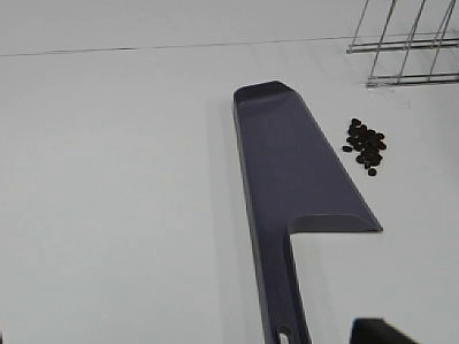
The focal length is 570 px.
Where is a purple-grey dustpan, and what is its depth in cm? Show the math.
Pixel: (290, 165)
Edge pixels: (249, 233), (373, 216)
Size in pixels = sqrt((373 - 249)^2 + (233 - 216)^2) = 125 px
Physical size: about 9.7 cm
Depth = focal length * physical size / size in pixels = 570 * 9.7 / 125 = 44.2 cm
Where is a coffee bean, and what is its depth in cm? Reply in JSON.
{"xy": [366, 145], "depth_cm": 47.5}
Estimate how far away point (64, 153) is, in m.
0.47
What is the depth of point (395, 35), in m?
0.59
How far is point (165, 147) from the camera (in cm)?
47.5
